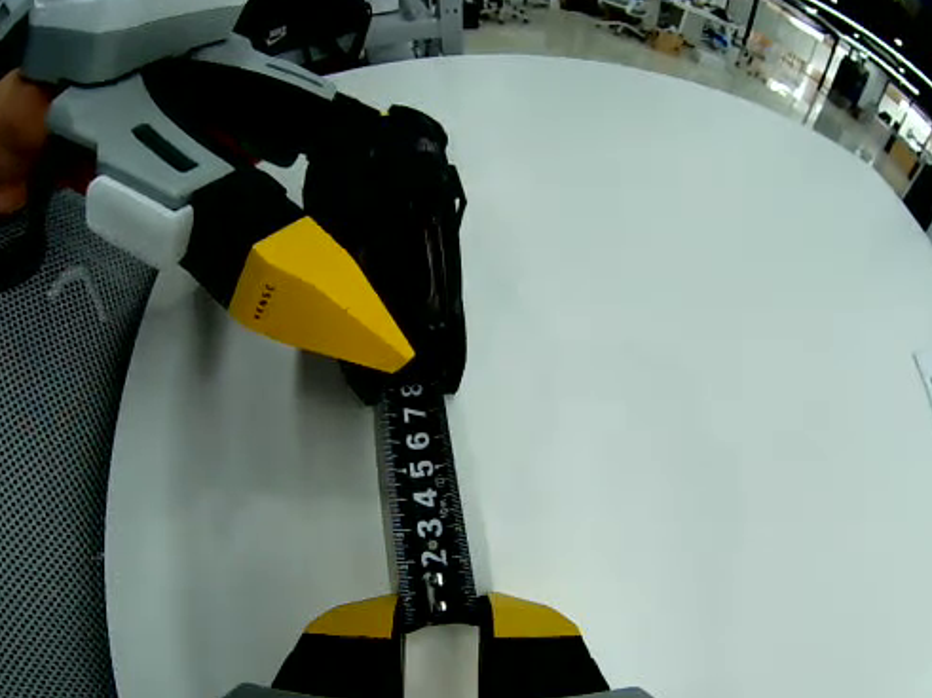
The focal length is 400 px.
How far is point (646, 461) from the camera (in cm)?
14.3
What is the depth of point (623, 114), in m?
0.25
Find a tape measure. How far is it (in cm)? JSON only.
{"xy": [435, 588], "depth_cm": 10.8}
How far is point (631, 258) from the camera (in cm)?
18.3
